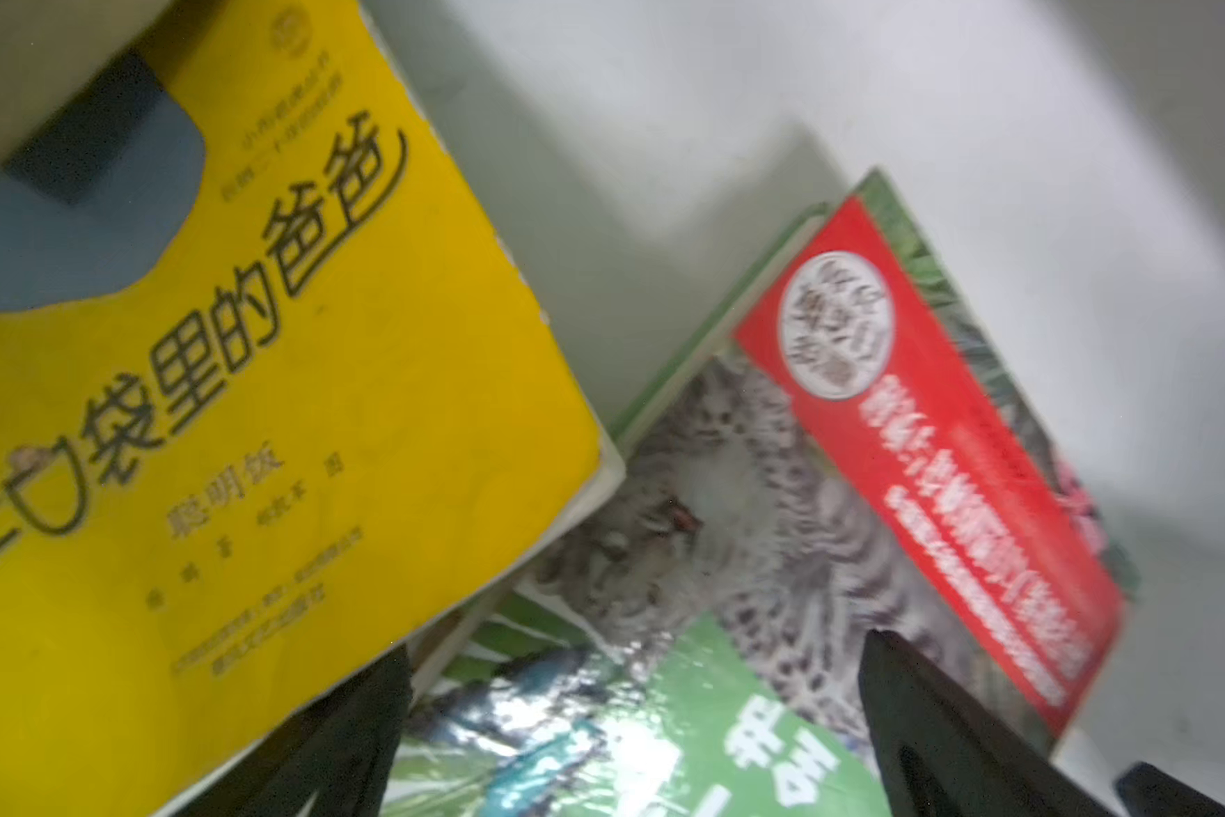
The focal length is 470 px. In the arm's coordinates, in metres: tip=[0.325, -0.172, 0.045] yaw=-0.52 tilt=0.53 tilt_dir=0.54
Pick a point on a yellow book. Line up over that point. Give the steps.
Yellow book: at (266, 416)
Where the gripper would land: (616, 613)
Offset right in the image ≈ -0.069 m
Offset up in the image ≈ 0.047 m
Image right, in the arm's axes = (cos(yaw), sin(yaw)) = (cos(-0.52), sin(-0.52)) = (0.868, -0.497)
Image up, in the arm's axes = (-sin(yaw), cos(yaw)) = (0.497, 0.868)
Move = offset right · image right + offset up · image up = -0.069 · (0.868, -0.497) + 0.047 · (0.497, 0.868) = (-0.037, 0.075) m
Target = tip + move = (0.325, -0.172) + (-0.037, 0.075) = (0.288, -0.097) m
Length of the move = √((-0.037)² + 0.075²) = 0.084 m
Lined up before the move (within 0.02 m)? 0.084 ≥ 0.02, so no
